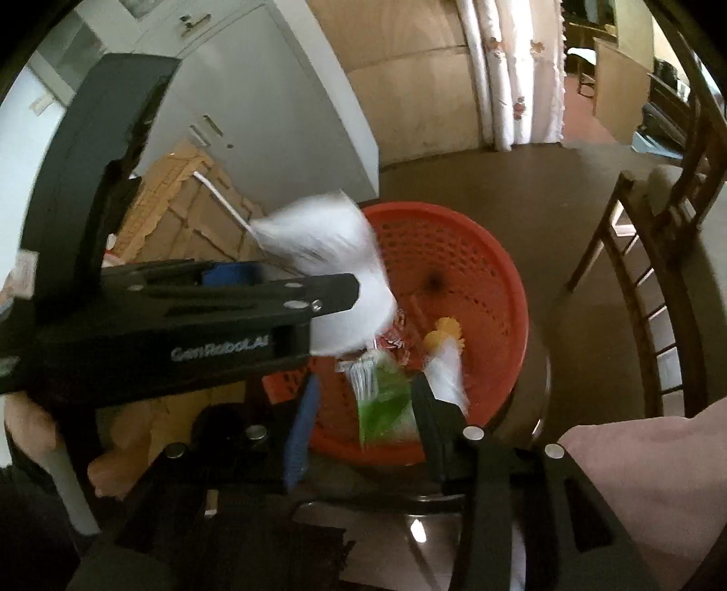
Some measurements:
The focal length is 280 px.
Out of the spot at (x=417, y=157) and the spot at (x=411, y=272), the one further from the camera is the spot at (x=417, y=157).
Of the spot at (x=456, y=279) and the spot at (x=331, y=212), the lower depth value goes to the spot at (x=331, y=212).
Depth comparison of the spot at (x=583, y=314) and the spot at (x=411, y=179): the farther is the spot at (x=411, y=179).
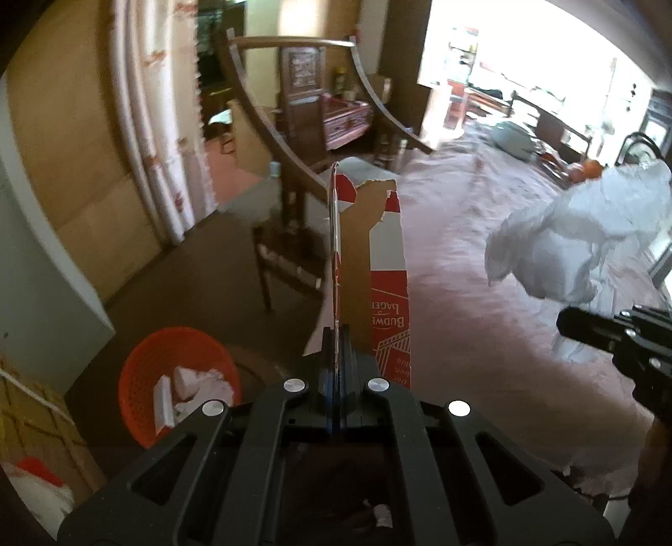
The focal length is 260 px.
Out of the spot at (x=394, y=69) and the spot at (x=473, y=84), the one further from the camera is the spot at (x=473, y=84).
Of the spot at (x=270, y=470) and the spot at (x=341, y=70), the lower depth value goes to the spot at (x=270, y=470).
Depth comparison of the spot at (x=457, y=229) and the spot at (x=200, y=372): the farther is the spot at (x=200, y=372).
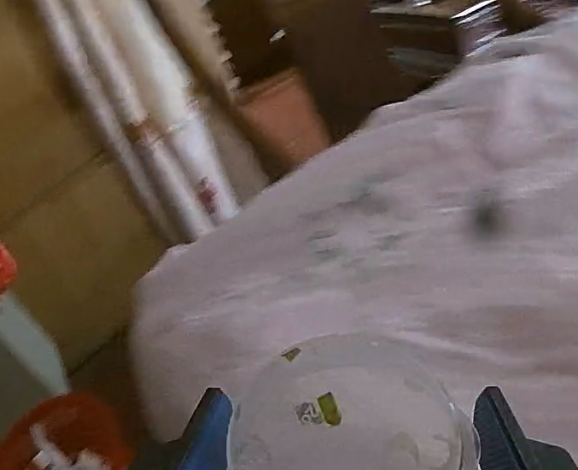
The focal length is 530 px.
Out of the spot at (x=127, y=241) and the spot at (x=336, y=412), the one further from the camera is the spot at (x=127, y=241).
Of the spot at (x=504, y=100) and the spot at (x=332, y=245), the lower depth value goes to the spot at (x=332, y=245).
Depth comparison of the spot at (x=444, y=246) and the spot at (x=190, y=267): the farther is the spot at (x=190, y=267).
